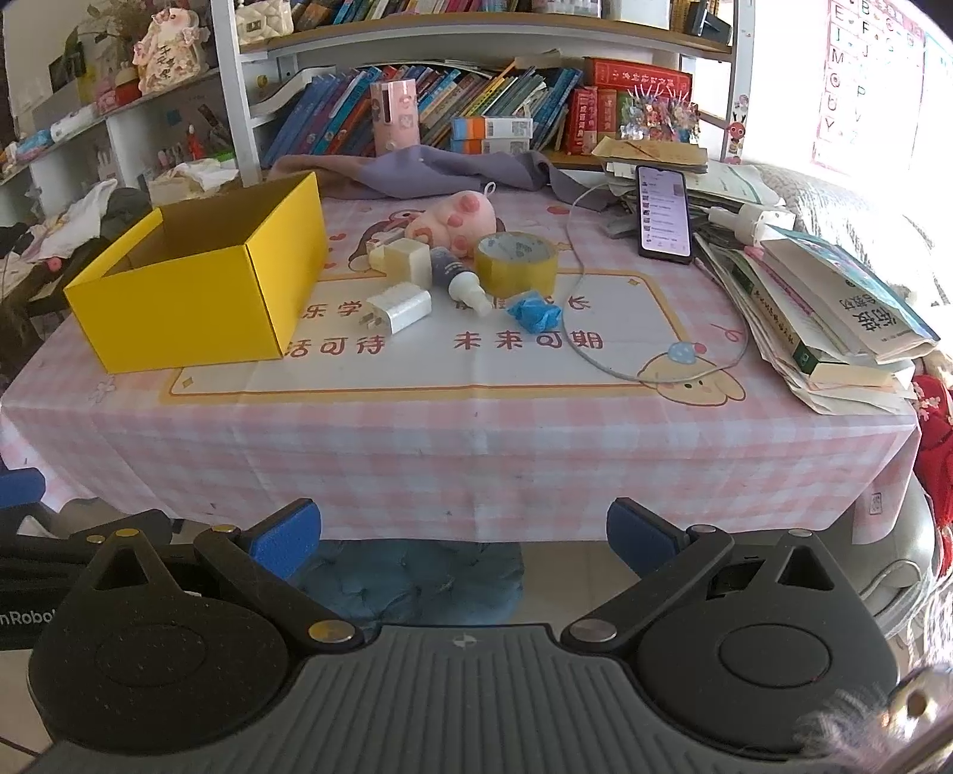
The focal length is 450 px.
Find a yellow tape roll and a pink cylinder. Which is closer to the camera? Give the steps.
Yellow tape roll: pixel (521, 264), depth ≈ 41.1 cm
Pink cylinder: pixel (392, 97), depth ≈ 62.6 cm
Depths: 41.1 < 62.6
Answer: yellow tape roll
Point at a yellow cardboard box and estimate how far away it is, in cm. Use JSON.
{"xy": [206, 280], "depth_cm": 31.4}
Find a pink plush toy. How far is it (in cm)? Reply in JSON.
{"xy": [461, 218], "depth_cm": 46.8}
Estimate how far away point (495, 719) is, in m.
0.041
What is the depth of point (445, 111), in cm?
71.6
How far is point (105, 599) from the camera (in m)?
0.050
